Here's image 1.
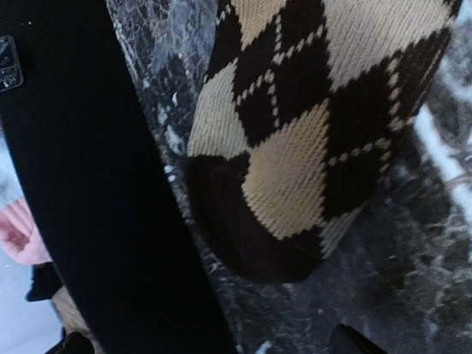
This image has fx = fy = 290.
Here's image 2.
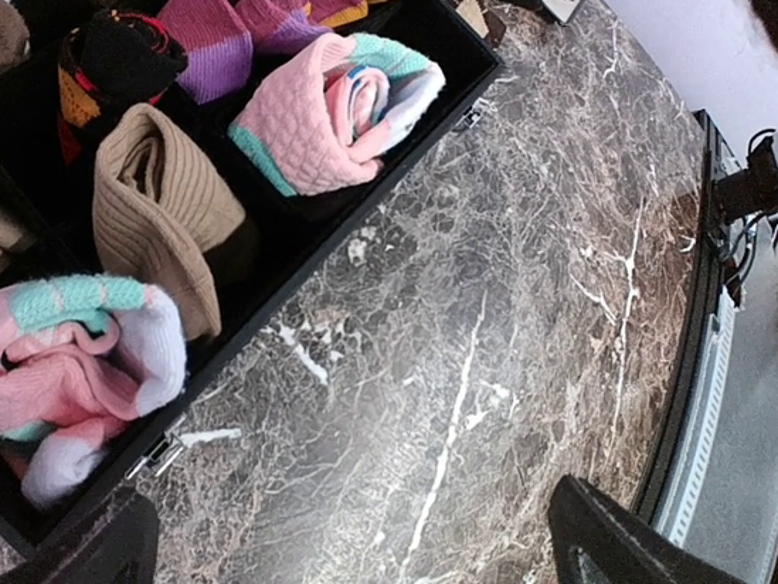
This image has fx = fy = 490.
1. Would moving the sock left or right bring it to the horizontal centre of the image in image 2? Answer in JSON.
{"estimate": "right"}
